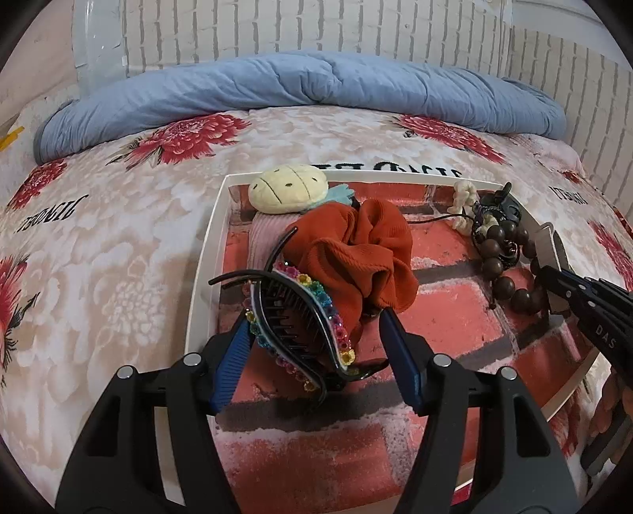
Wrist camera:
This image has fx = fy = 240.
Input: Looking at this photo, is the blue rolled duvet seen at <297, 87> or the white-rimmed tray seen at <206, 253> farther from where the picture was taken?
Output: blue rolled duvet
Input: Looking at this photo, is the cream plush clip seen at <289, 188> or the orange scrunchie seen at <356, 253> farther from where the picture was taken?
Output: cream plush clip
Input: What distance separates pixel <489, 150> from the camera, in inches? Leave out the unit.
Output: 17.1
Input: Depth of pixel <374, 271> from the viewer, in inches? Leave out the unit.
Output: 4.5
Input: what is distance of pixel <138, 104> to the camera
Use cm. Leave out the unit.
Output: 39.8
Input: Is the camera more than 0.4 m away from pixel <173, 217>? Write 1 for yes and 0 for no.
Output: 0
